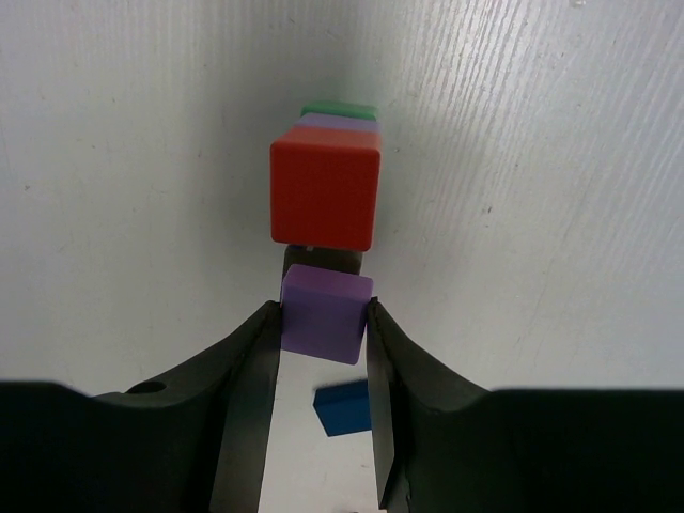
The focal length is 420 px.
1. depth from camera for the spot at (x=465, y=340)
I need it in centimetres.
23.9 cm
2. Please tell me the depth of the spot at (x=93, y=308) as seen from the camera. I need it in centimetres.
25.6 cm
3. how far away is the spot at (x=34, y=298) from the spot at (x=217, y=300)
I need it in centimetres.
11.9 cm
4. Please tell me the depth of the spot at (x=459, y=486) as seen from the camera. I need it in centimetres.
4.6 cm
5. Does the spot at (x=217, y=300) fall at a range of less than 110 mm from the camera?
Nope
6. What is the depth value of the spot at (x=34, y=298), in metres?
0.257 m
